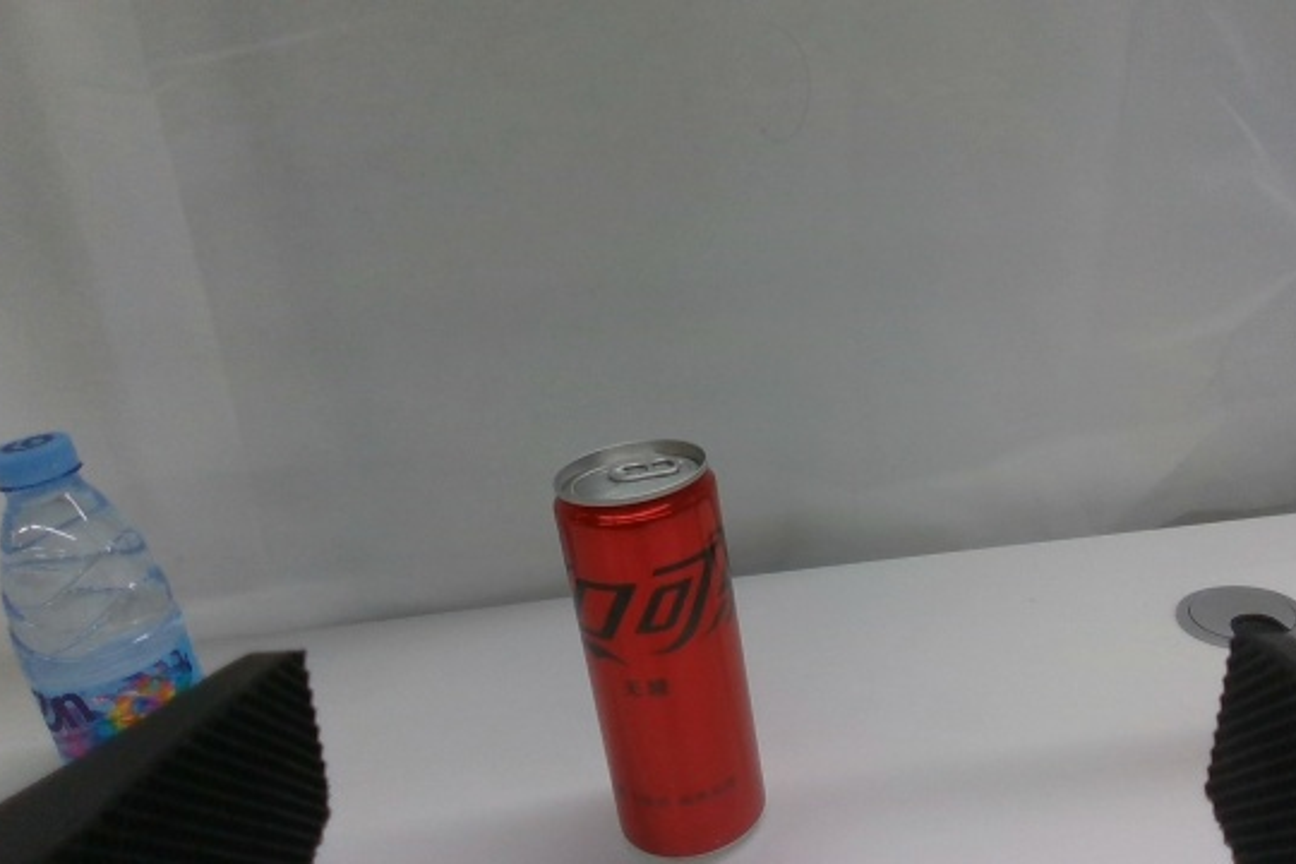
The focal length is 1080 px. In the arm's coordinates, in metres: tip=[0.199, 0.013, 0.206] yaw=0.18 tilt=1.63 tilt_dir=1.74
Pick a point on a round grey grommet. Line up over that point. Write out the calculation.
Round grey grommet: pixel (1232, 615)
Spot straight below the gripper: below the image
Error right in the image ≈ 0.203 m
Error up in the image ≈ 0.354 m
Image right, in the arm's axes = (cos(yaw), sin(yaw)) = (cos(0.18), sin(0.18)) = (0.984, 0.179)
Image up, in the arm's axes = (-sin(yaw), cos(yaw)) = (-0.179, 0.984)
Move = error right · image right + error up · image up = 0.203 · (0.984, 0.179) + 0.354 · (-0.179, 0.984) = (0.136, 0.385) m
Target = tip + move = (0.199, 0.013) + (0.136, 0.385) = (0.335, 0.398) m
Distance to move = √(0.136² + 0.385²) = 0.408 m
Lined up to begin with (within 0.02 m)? 0.408 ≥ 0.02, so no
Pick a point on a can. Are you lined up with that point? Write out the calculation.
Can: pixel (661, 649)
Spot straight below the gripper: below the image
Error right in the image ≈ -0.042 m
Error up in the image ≈ 0.220 m
Image right, in the arm's axes = (cos(yaw), sin(yaw)) = (cos(0.18), sin(0.18)) = (0.984, 0.179)
Image up, in the arm's axes = (-sin(yaw), cos(yaw)) = (-0.179, 0.984)
Move = error right · image right + error up · image up = -0.042 · (0.984, 0.179) + 0.220 · (-0.179, 0.984) = (-0.081, 0.209) m
Target = tip + move = (0.199, 0.013) + (-0.081, 0.209) = (0.118, 0.222) m
Distance to move = √((-0.081)² + 0.209²) = 0.224 m
Lined up (within 0.02 m)? 0.224 ≥ 0.02, so no
